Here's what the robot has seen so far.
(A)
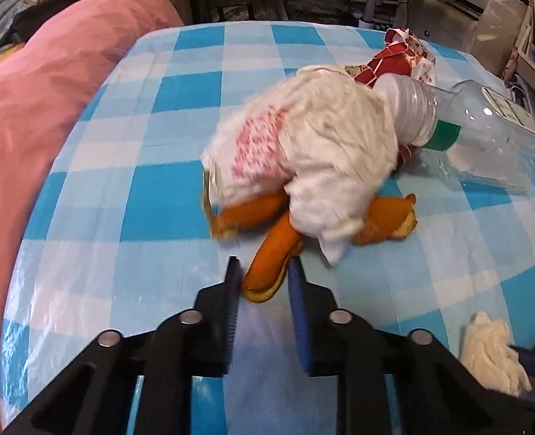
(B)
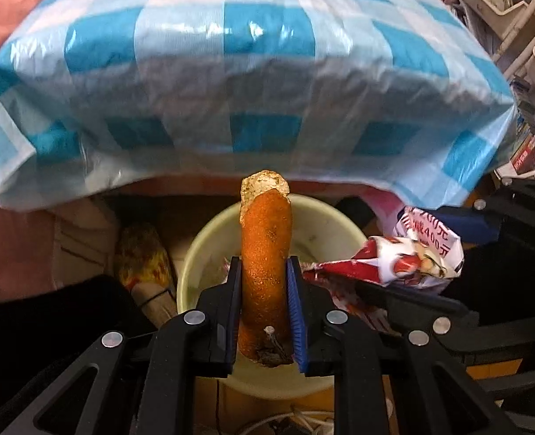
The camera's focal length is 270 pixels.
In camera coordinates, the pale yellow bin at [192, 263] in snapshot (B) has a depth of 9.9 inches.
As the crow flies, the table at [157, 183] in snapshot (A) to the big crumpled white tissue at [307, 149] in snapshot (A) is 3.7 inches.
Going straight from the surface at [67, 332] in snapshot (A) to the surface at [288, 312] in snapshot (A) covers 4.5 inches.
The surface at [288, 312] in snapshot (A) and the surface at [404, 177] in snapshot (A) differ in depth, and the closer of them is the surface at [288, 312] in snapshot (A).
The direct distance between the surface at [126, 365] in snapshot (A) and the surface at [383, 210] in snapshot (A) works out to 5.0 inches.
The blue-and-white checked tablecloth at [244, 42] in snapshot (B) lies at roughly 5.3 inches from the camera.
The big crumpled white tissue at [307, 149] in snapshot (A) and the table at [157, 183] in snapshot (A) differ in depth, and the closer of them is the big crumpled white tissue.
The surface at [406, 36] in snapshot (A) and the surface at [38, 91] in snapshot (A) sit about 12.8 inches from each other.
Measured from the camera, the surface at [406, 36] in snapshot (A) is 5.6 inches away.
